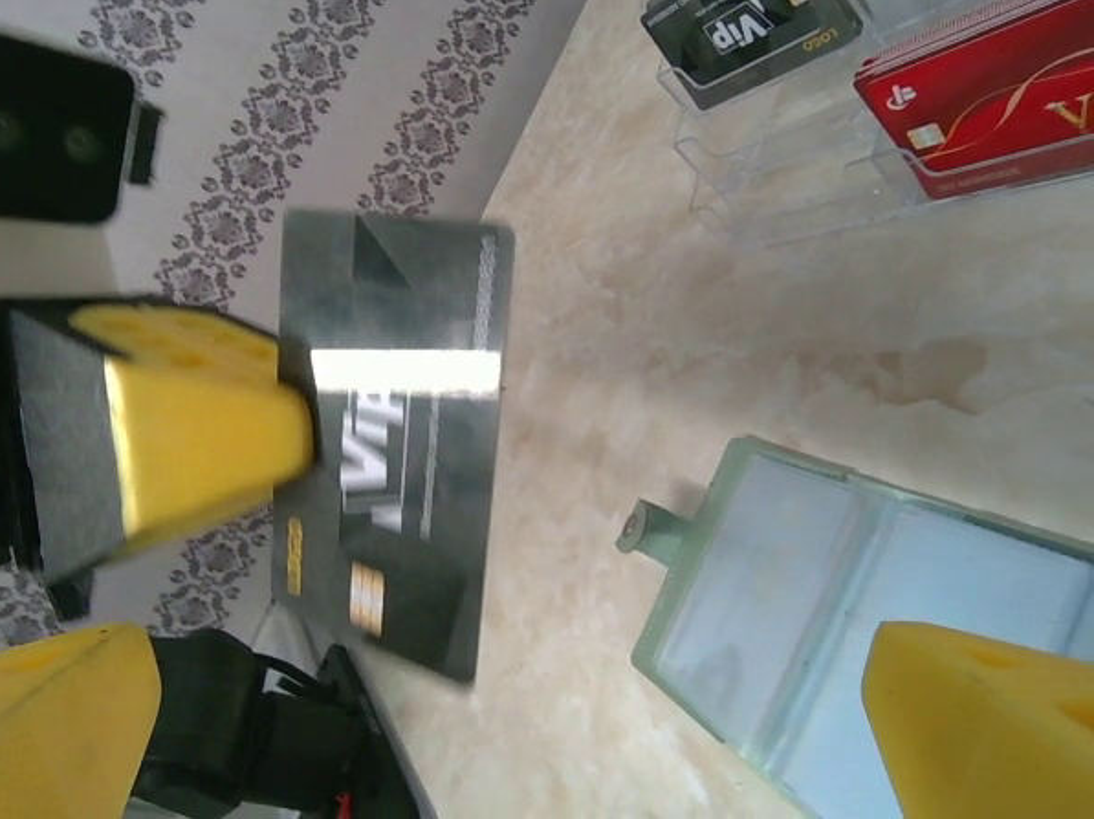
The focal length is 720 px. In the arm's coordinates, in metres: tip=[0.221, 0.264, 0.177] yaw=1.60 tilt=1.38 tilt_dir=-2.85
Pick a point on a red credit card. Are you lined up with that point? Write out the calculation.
Red credit card: pixel (994, 76)
Going straight down, the gripper lands: below the image
Error right in the image ≈ 0.094 m
Error up in the image ≈ 0.187 m
Image right, in the arm's axes = (cos(yaw), sin(yaw)) = (cos(1.60), sin(1.60)) = (-0.029, 1.000)
Image up, in the arm's axes = (-sin(yaw), cos(yaw)) = (-1.000, -0.029)
Move = error right · image right + error up · image up = 0.094 · (-0.029, 1.000) + 0.187 · (-1.000, -0.029) = (-0.190, 0.089) m
New position = tip + move = (0.221, 0.264) + (-0.190, 0.089) = (0.031, 0.353) m
Distance to move = √((-0.190)² + 0.089²) = 0.210 m
Lined up (within 0.02 m)? 0.210 ≥ 0.02, so no
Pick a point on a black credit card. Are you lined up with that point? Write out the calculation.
Black credit card: pixel (394, 433)
Going straight down, the gripper lands: below the image
Error right in the image ≈ -0.021 m
Error up in the image ≈ 0.048 m
Image right, in the arm's axes = (cos(yaw), sin(yaw)) = (cos(1.60), sin(1.60)) = (-0.029, 1.000)
Image up, in the arm's axes = (-sin(yaw), cos(yaw)) = (-1.000, -0.029)
Move = error right · image right + error up · image up = -0.021 · (-0.029, 1.000) + 0.048 · (-1.000, -0.029) = (-0.047, -0.022) m
New position = tip + move = (0.221, 0.264) + (-0.047, -0.022) = (0.174, 0.242) m
Distance to move = √((-0.047)² + (-0.022)²) = 0.052 m
Lined up (within 0.02 m)? 0.052 ≥ 0.02, so no
